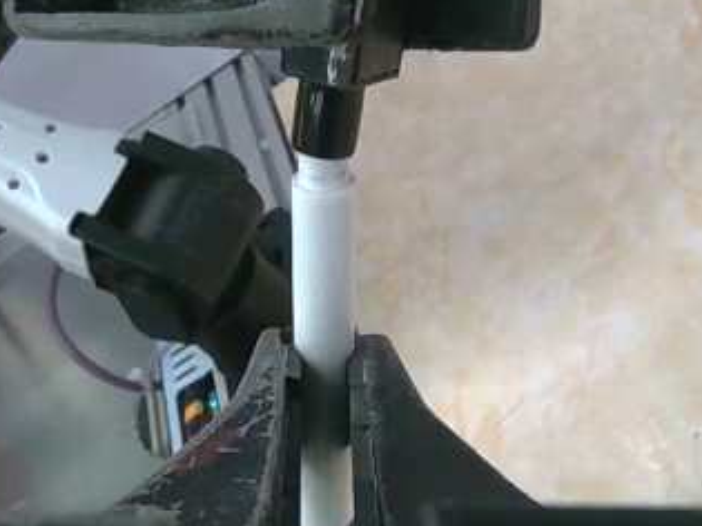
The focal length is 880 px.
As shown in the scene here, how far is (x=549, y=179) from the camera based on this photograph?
49.1 cm

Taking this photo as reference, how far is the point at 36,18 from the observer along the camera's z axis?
140 millimetres

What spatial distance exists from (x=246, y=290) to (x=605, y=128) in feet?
0.723

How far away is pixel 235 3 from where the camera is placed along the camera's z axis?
0.110 meters

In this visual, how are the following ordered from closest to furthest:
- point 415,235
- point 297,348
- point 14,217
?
point 297,348, point 14,217, point 415,235

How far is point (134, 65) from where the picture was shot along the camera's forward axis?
2.387 feet

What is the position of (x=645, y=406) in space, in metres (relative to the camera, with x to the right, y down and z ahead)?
(0.131, 0.064, 0.390)

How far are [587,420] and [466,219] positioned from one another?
0.149 metres

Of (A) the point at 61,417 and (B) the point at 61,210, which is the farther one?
(A) the point at 61,417

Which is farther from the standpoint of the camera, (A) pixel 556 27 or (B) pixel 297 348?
(A) pixel 556 27

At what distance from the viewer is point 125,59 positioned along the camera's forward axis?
721 mm

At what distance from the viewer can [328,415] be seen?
134 millimetres

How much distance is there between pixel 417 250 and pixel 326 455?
0.381 meters

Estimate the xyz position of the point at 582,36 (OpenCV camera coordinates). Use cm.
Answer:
(14.5, -14.2, 54.0)

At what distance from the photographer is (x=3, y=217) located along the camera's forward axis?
1.408ft

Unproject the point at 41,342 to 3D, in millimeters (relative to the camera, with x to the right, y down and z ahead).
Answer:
(-231, 59, 655)

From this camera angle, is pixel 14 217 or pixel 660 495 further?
pixel 14 217

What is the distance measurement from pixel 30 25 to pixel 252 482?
0.297 feet

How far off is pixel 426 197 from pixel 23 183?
0.235 m

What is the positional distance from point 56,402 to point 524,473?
34.6 centimetres

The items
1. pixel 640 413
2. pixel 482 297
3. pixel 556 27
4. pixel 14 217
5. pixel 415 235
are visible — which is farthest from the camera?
pixel 556 27

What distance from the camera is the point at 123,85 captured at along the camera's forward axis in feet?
2.416

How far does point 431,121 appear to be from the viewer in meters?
0.570
